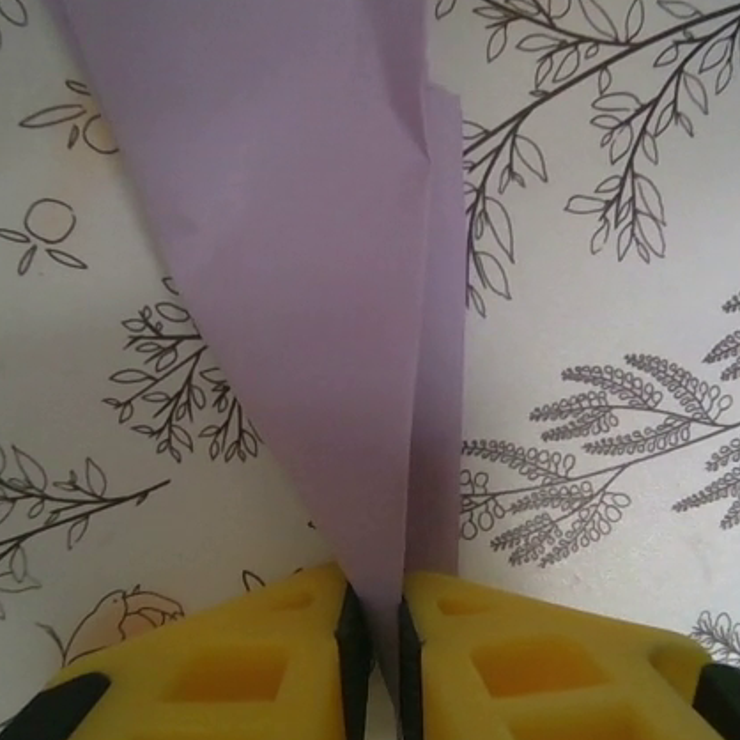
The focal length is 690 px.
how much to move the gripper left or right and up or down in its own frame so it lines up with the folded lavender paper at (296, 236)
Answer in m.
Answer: left by 0.014, then up by 0.045
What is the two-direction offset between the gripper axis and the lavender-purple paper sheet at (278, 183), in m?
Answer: left by 0.016, then up by 0.052
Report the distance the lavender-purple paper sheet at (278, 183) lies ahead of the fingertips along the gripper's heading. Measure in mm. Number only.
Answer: 18
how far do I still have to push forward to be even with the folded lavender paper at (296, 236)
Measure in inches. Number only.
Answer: 0.6
